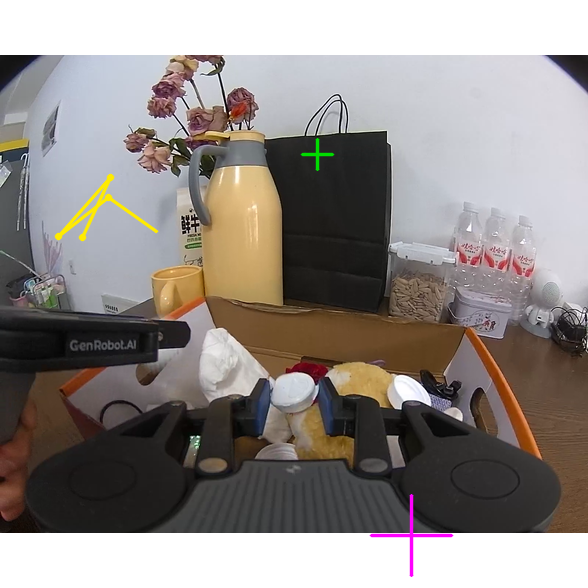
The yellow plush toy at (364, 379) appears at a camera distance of 7.1 in.
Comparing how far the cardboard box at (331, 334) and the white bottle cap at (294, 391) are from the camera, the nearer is the white bottle cap.
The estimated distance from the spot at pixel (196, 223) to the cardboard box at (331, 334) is 15.1 in.
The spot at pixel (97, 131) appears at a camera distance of 29.5 in.
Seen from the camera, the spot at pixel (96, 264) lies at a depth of 40.5 in.
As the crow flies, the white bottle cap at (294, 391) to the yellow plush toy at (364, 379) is 2.3 in.
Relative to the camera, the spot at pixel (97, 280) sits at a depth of 42.0 in.
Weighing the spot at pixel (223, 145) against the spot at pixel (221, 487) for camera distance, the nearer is the spot at pixel (221, 487).
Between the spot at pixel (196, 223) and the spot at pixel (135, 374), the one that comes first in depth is the spot at pixel (135, 374).
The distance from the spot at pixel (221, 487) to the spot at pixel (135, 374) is 8.7 in.
